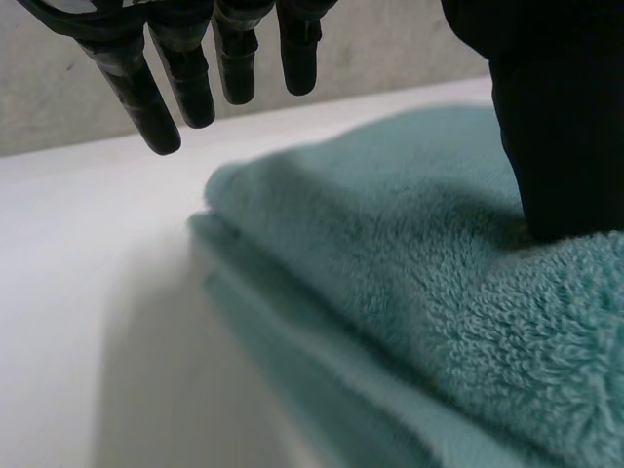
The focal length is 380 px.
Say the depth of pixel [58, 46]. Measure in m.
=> 0.494 m
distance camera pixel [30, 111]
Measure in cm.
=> 51.0 cm
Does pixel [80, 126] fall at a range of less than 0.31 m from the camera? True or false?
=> false
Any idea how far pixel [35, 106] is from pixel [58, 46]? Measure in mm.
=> 85 mm
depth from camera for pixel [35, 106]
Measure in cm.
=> 51.0 cm
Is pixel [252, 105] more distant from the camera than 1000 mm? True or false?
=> false
